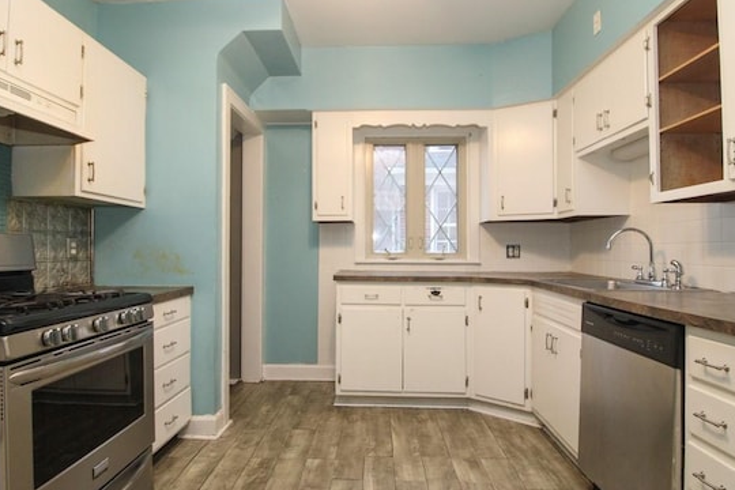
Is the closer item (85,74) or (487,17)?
(85,74)

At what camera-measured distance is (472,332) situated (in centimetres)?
291

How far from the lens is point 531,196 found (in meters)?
3.10

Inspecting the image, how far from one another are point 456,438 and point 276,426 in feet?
3.64

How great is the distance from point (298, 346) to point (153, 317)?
68.4 inches

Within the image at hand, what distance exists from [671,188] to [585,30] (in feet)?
4.07

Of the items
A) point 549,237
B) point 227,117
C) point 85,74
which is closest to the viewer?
point 85,74

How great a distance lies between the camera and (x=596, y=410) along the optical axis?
6.02 feet

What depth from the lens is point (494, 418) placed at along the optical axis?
2789 millimetres

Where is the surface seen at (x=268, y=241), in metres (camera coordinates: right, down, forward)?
(-0.86, -0.03, 3.63)

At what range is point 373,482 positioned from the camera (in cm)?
197

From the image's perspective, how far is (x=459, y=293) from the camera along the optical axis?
9.55 feet

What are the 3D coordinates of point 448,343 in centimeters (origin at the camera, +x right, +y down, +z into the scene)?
(56, 69, 291)

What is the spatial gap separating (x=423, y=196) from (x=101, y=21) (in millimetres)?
2568

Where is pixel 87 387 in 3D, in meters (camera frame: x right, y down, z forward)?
(-1.03, 0.53, 1.50)

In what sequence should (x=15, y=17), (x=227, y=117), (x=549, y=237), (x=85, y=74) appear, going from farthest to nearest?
(x=549, y=237) > (x=227, y=117) > (x=85, y=74) > (x=15, y=17)

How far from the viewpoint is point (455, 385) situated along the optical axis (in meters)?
2.91

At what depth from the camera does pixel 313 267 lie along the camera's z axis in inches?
142

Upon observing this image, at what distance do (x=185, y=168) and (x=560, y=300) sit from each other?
229 centimetres

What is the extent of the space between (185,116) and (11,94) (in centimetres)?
98

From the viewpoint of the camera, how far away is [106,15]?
260cm

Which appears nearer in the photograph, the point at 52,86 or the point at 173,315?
the point at 52,86

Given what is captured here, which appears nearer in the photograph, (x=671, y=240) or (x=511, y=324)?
(x=671, y=240)
